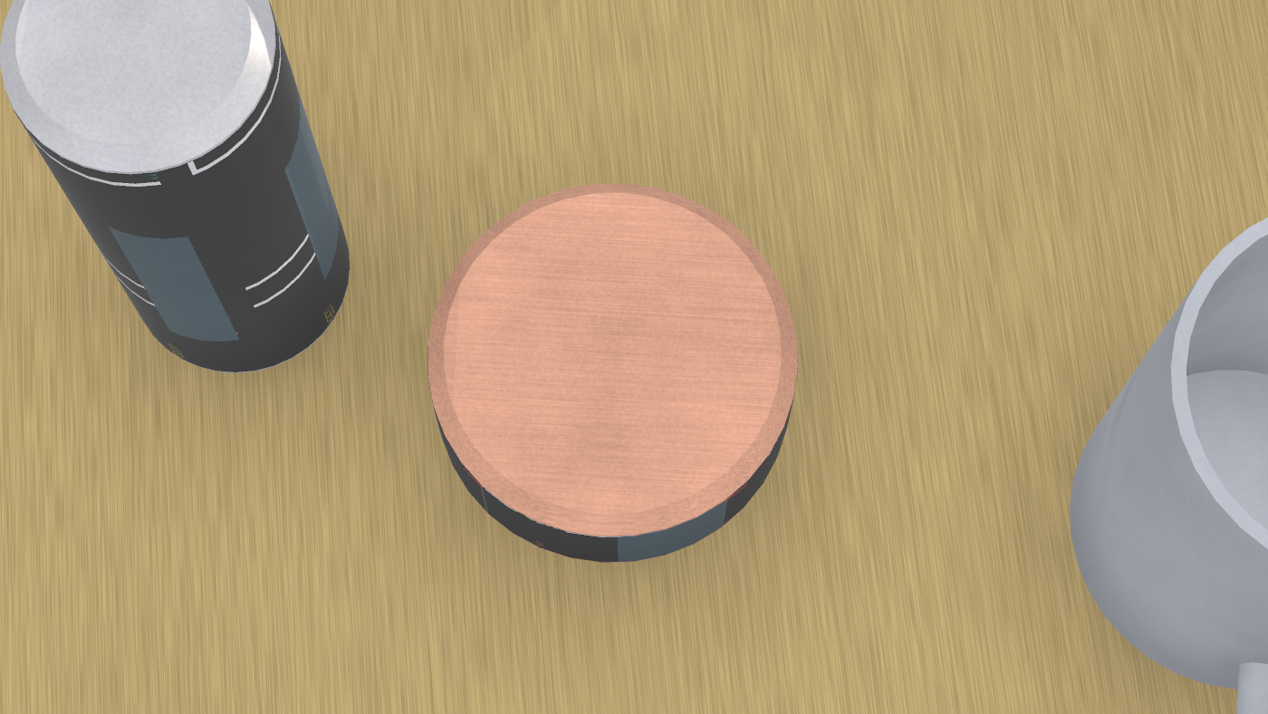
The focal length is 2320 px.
<question>Which one is closer to the lens, the spot at pixel (1206, 681) or the can at (186, 168), in this image?</question>
<answer>the can at (186, 168)</answer>
<question>depth of the spot at pixel (228, 231)</question>
<answer>0.478 m</answer>
<question>Which has more distance from the camera: the spot at pixel (172, 109) or the spot at pixel (519, 612)?</question>
<answer>the spot at pixel (519, 612)</answer>
<question>What distance separates the spot at pixel (492, 496) from the camera?</question>
<answer>0.526 m</answer>
<question>Relative to the camera, is the spot at pixel (189, 139) farther off than the spot at pixel (1209, 345)?</question>
<answer>no</answer>
